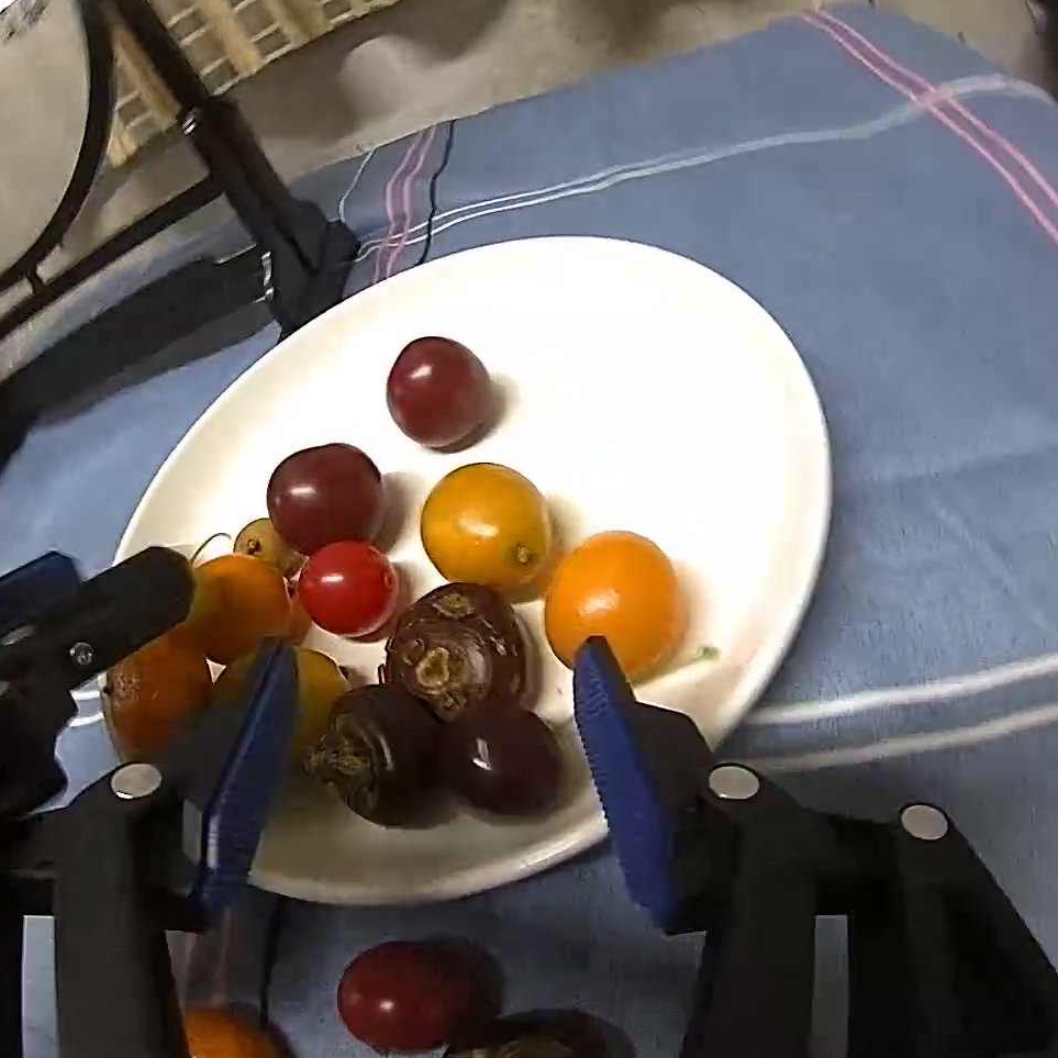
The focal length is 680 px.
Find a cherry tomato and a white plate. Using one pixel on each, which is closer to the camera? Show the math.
Cherry tomato: at (347, 588), depth ≈ 19.6 cm
White plate: at (653, 349), depth ≈ 22.5 cm
Comparison: 19.6 < 22.5
Answer: cherry tomato
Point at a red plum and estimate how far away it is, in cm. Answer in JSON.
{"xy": [405, 992], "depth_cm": 11.6}
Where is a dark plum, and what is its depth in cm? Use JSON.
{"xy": [504, 761], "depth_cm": 13.8}
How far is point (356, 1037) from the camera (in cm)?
11.9
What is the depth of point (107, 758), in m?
0.23
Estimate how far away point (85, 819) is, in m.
0.07
